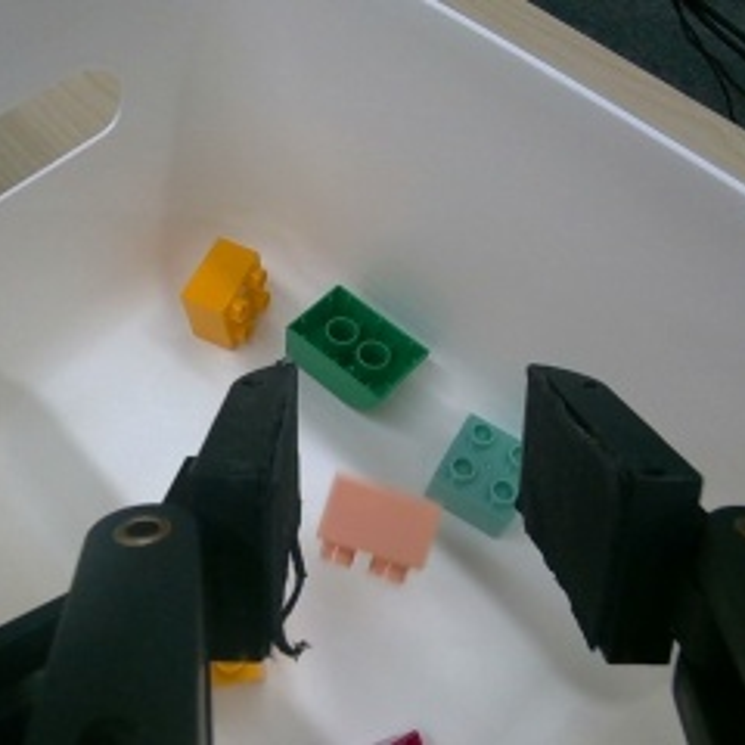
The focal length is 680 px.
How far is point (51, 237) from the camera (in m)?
0.237
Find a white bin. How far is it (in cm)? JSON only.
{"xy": [662, 252], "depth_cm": 16.9}
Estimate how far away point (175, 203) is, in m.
0.271
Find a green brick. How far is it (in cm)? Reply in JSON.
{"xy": [358, 349], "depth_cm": 25.9}
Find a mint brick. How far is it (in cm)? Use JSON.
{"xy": [479, 467], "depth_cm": 24.2}
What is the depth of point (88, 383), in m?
0.275
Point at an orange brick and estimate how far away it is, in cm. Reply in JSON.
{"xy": [228, 287], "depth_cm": 26.2}
